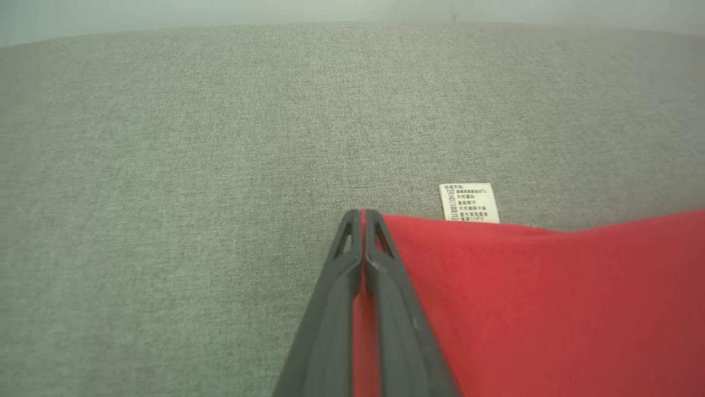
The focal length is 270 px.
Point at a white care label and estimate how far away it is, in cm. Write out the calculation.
Pixel: (468, 202)
Opposite edges: (441, 203), (495, 203)
Span in pixels = 495 − 441 = 54 px
Real span ≈ 2.7 cm
Distance from the camera = focal length × real span / span in pixels = 270 × 2.7 / 54 = 13.5 cm
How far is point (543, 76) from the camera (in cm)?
17.4
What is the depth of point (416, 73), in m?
0.17
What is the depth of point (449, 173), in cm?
13.2
